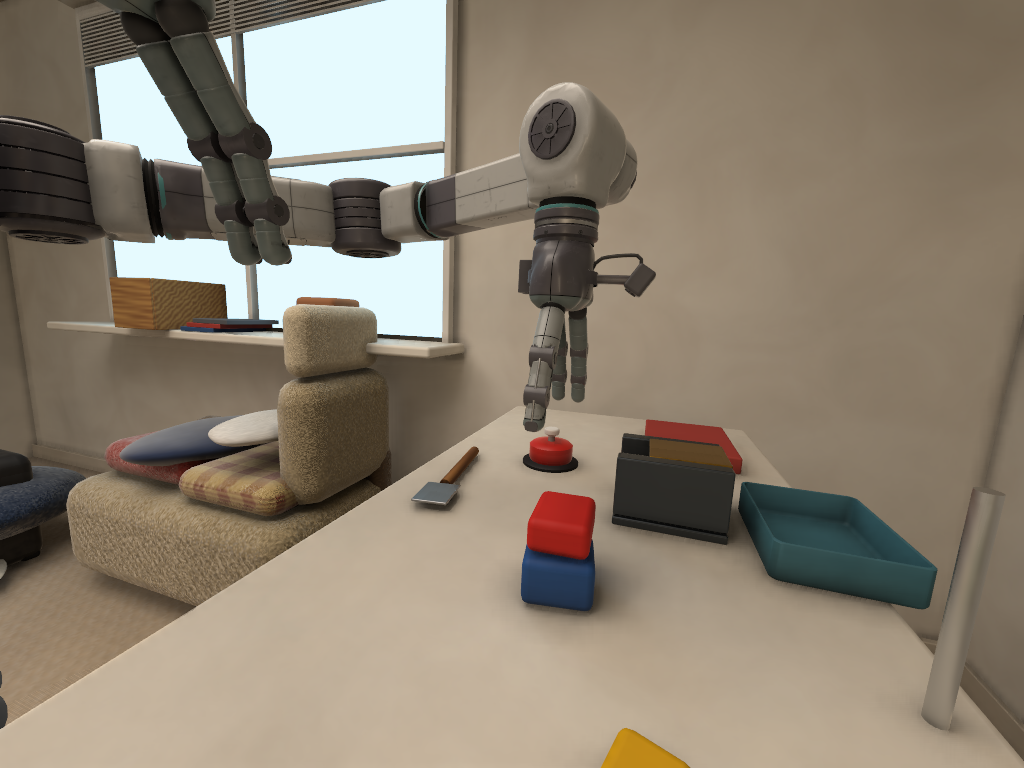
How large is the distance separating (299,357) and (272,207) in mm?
1155

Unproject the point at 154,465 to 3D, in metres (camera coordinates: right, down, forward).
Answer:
(-1.208, 0.275, 1.404)

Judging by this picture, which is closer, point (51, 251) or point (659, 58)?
point (659, 58)

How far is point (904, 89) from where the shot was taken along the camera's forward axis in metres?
1.186

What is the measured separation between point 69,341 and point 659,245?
11.302ft

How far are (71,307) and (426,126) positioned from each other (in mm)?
2557

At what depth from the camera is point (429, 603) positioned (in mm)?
388

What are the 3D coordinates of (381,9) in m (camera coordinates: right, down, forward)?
(-0.507, -1.456, 1.615)

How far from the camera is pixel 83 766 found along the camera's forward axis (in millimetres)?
241

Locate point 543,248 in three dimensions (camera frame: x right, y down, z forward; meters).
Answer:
(0.028, -0.120, 0.367)

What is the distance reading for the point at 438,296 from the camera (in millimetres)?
1709

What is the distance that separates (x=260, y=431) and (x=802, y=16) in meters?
2.078

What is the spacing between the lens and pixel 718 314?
55.73 inches

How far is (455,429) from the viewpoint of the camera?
179.9 cm

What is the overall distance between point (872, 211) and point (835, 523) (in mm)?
1170

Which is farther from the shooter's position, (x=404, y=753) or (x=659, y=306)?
(x=659, y=306)

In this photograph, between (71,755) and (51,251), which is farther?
(51,251)

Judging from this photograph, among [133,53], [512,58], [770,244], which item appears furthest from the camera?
[133,53]

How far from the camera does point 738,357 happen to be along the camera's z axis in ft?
4.641

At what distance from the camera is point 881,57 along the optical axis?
1.192 metres

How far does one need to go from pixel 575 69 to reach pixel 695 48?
38.6cm

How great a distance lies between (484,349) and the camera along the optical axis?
5.593ft

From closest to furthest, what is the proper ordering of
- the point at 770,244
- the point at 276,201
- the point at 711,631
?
the point at 276,201
the point at 711,631
the point at 770,244
